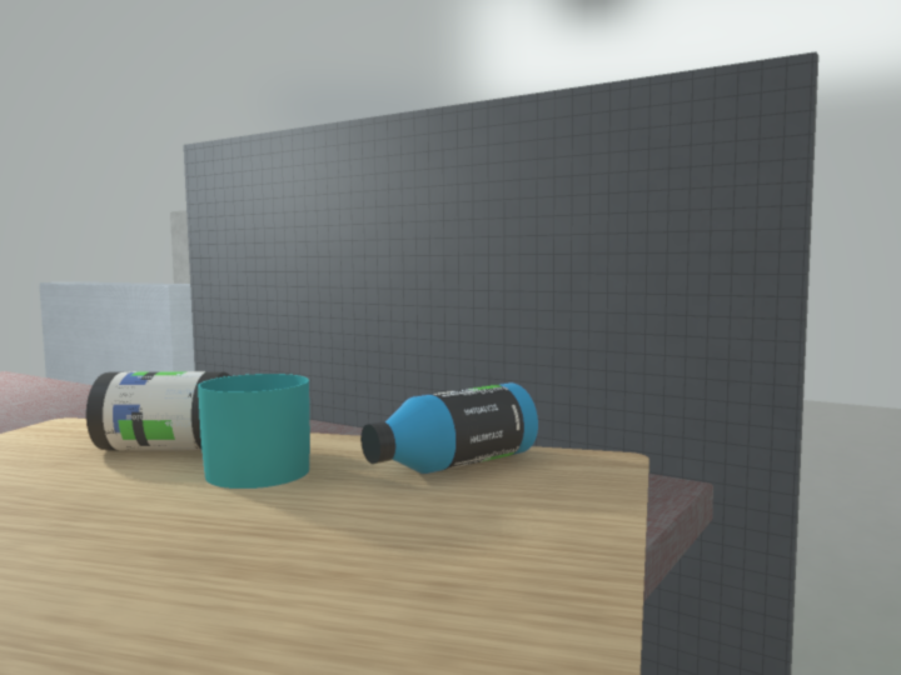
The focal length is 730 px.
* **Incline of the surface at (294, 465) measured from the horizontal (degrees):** 87
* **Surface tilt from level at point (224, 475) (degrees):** 87
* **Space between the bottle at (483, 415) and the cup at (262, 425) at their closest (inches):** 1.7
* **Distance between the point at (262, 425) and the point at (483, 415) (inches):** 6.6
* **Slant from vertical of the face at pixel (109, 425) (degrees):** 9
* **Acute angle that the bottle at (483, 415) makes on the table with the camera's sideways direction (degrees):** 36
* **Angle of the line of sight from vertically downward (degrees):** 84
